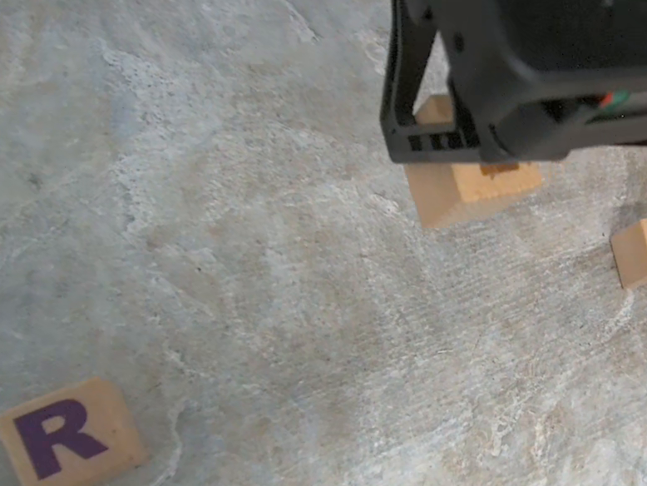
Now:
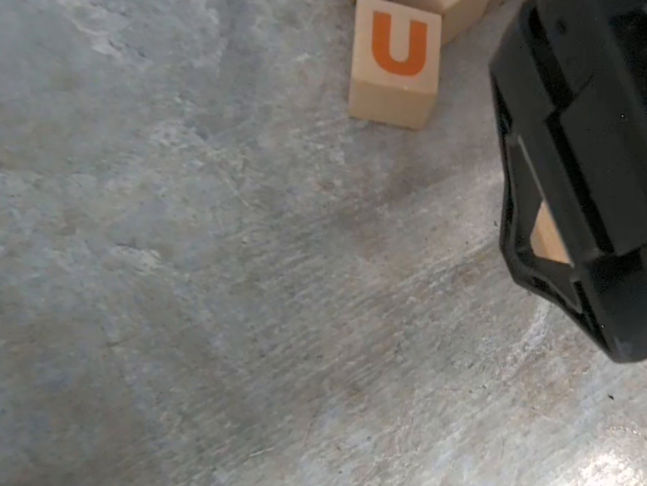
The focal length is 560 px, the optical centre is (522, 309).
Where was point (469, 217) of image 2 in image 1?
[587, 226]
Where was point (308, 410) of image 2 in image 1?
[477, 330]
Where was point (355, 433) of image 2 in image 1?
[504, 354]
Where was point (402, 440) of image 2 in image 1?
[534, 367]
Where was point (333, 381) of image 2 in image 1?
[494, 315]
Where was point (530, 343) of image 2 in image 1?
[621, 321]
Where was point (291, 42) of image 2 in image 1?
hidden
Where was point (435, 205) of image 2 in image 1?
[566, 214]
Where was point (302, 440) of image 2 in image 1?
[471, 350]
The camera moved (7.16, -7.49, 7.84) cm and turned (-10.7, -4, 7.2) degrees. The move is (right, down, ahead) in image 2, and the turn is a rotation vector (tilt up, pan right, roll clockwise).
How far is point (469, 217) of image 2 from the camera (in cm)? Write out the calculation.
Same point in image 1: (587, 226)
Lens distortion: small
With the camera's turn undone = (587, 226) rotated by (10.7, 4, -7.2) degrees = (613, 103)
Shift in x = 613 − 469 = 144 px
Pixels from centre = 613 − 522 = 91 px
Depth = (focal length × move right − pixels from centre × move ahead) ÷ shift = (560 × 7.16 − 91 × 7.84) ÷ 144 = (4009.6 − 713.44) ÷ 144 = 3296.16 ÷ 144 = 22.9 cm
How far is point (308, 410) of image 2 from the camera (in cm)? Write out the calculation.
Same point in image 1: (477, 330)
Lens distortion: small
With the camera's turn undone = (477, 330) rotated by (10.7, 4, -7.2) degrees = (512, 228)
Shift in x = 512 − 308 = 204 px
Pixels from centre = 512 − 522 = -10 px
Depth = (focal length × move right − pixels from centre × move ahead) ÷ shift = (560 × 7.16 − (-10) × 7.84) ÷ 204 = (4009.6 − (-78.4)) ÷ 204 = 4088 ÷ 204 = 20.0 cm
